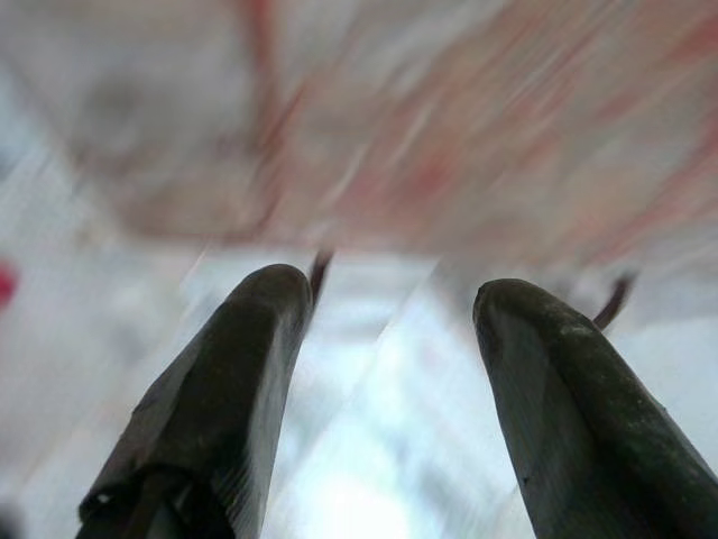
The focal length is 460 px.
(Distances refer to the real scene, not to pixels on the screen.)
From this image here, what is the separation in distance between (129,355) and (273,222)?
38.7 cm

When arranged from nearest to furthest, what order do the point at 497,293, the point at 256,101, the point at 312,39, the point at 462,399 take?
1. the point at 497,293
2. the point at 312,39
3. the point at 256,101
4. the point at 462,399

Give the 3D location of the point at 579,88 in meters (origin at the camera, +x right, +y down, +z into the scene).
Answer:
(0.128, -0.100, 0.252)

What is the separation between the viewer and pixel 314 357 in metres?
0.693

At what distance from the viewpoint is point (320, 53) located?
22.4 centimetres

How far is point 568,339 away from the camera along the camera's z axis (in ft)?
0.225

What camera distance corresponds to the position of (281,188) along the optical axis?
1.146 ft

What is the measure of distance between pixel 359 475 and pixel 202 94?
0.582 metres

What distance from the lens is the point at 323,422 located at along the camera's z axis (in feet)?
2.195

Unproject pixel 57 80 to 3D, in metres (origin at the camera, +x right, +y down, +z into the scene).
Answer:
(-0.157, -0.097, 0.237)

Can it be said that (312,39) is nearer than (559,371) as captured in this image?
No

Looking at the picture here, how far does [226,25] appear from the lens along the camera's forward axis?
0.208 metres

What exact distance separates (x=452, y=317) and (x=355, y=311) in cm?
16.6

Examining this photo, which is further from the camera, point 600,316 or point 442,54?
point 600,316

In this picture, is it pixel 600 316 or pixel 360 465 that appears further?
pixel 600 316

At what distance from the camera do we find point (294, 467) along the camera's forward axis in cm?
64.6

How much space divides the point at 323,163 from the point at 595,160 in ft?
0.642

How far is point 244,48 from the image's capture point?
22.0 centimetres

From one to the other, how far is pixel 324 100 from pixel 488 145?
117 millimetres

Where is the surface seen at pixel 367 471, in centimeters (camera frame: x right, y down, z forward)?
(1.9, 30.6, 66.1)

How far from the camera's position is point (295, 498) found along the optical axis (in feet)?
2.084

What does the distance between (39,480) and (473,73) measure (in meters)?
0.702

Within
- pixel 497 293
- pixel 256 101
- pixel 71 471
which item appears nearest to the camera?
pixel 497 293
